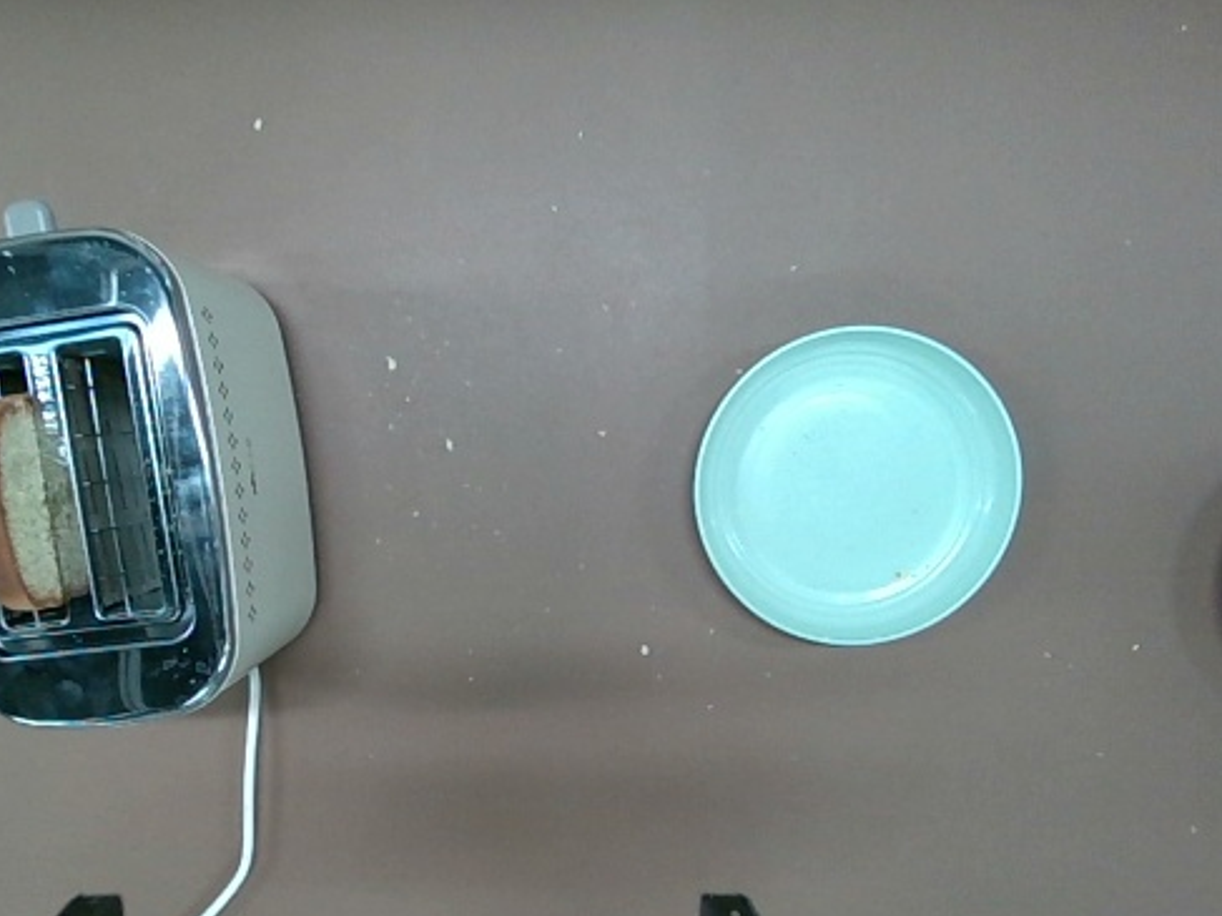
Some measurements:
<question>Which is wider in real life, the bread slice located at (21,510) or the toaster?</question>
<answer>toaster</answer>
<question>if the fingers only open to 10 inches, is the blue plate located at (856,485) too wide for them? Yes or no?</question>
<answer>No.</answer>
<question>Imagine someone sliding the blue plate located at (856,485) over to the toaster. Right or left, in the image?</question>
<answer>left</answer>
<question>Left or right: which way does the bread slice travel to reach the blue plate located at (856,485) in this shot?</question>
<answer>right</answer>
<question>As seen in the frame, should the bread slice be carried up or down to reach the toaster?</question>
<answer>up</answer>
